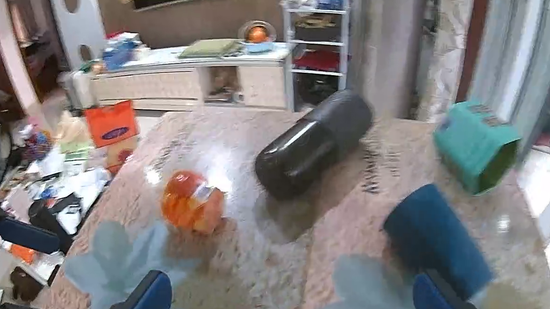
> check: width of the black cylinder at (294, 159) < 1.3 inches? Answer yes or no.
No.
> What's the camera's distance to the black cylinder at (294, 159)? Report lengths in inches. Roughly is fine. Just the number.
13
